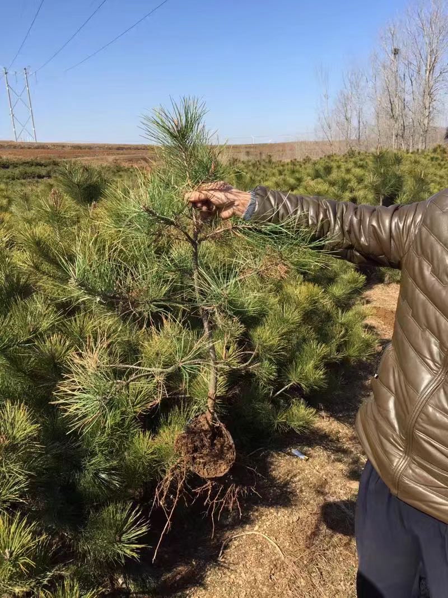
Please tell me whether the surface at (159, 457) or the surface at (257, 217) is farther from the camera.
surface at (159, 457)
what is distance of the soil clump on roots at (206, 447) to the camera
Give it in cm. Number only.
123
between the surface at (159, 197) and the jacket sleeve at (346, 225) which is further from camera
jacket sleeve at (346, 225)
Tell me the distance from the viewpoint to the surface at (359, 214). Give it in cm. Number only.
120
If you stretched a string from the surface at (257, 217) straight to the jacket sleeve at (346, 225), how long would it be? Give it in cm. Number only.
23
